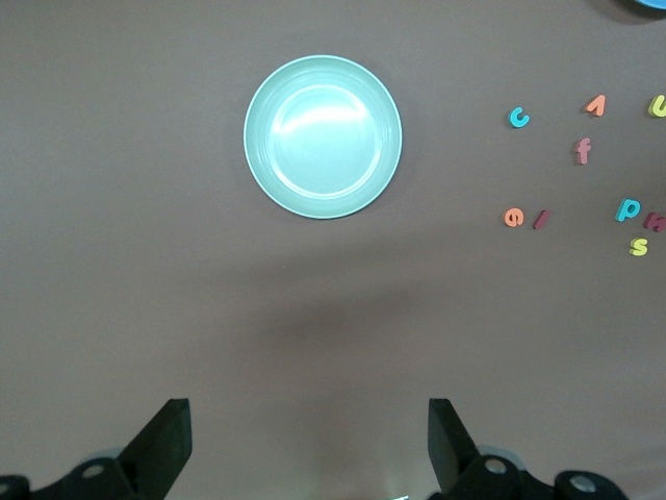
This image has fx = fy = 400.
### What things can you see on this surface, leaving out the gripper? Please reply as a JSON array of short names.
["round plate", "colourful toy letters", "partly visible blue object"]

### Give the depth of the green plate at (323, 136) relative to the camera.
Approximately 20.4 inches.

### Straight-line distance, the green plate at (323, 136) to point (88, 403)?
Approximately 20.5 inches.

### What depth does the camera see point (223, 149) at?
Approximately 20.6 inches.

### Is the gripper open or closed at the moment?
The gripper is open, with its two fingers spread wide apart.

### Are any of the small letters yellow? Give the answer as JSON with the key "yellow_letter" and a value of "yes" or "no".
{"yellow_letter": "yes"}

